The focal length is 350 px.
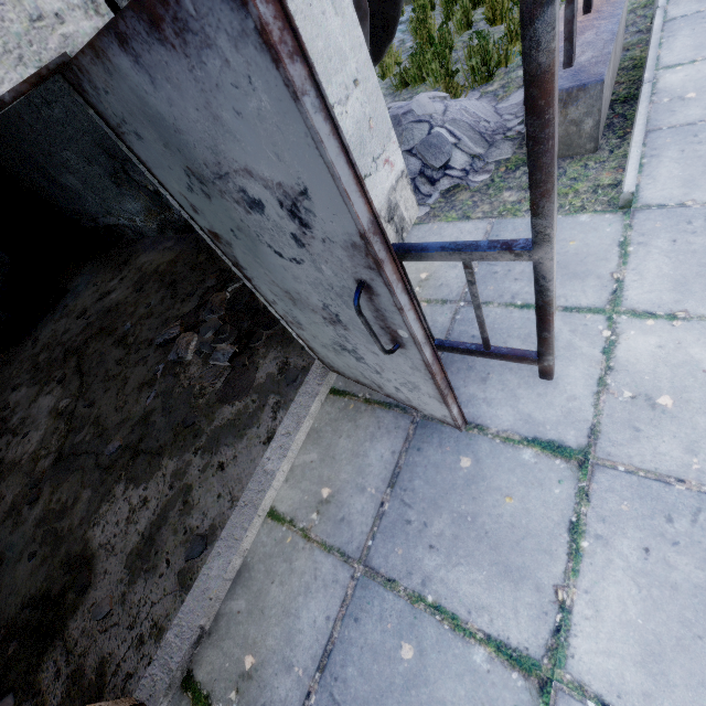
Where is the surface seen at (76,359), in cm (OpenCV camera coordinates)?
(-394, 9, 503)

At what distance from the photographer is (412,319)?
1.36m

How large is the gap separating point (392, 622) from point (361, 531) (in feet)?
1.57

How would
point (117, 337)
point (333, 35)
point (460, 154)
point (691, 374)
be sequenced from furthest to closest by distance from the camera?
1. point (117, 337)
2. point (460, 154)
3. point (333, 35)
4. point (691, 374)

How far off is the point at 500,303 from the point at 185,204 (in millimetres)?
2181

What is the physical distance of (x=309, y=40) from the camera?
2.21 m

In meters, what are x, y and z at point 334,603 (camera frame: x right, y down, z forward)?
(-0.10, 1.43, 2.02)

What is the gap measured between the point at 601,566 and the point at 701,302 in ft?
5.37

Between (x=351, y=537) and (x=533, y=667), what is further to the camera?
(x=351, y=537)

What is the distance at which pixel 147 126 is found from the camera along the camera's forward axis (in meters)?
1.27

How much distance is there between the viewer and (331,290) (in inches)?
60.4

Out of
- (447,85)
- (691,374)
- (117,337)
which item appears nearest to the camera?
(691,374)

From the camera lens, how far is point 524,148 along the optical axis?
3596 millimetres

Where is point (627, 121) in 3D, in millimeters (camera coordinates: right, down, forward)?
(2477, -2088, 3189)

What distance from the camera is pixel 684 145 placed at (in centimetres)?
278

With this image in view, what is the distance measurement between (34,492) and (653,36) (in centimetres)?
770

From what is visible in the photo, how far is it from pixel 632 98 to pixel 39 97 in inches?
269

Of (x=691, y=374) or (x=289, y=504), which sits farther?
(x=289, y=504)

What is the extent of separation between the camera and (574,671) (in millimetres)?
1495

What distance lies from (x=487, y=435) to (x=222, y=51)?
2.14 m

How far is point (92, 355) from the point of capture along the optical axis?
4879mm

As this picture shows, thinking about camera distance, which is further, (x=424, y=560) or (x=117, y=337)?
(x=117, y=337)

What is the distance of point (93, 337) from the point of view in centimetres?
521
